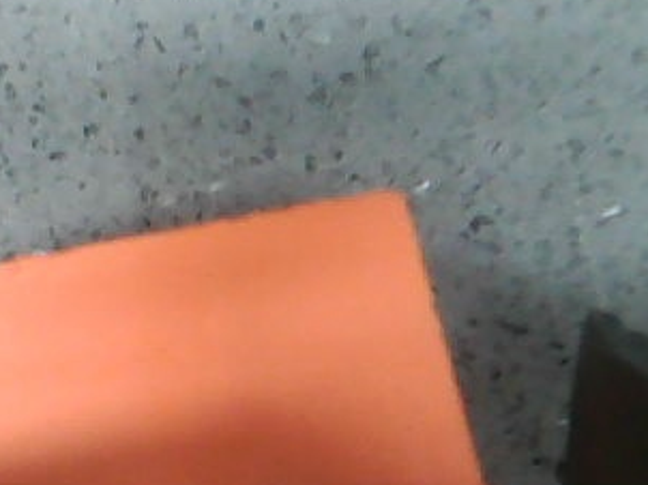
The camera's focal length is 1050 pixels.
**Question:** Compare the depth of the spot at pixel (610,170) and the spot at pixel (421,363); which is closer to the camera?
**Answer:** The spot at pixel (421,363) is closest.

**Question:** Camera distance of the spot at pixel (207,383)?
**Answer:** That's 11.2 centimetres.

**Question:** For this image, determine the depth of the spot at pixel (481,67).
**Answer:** 19.3 centimetres.

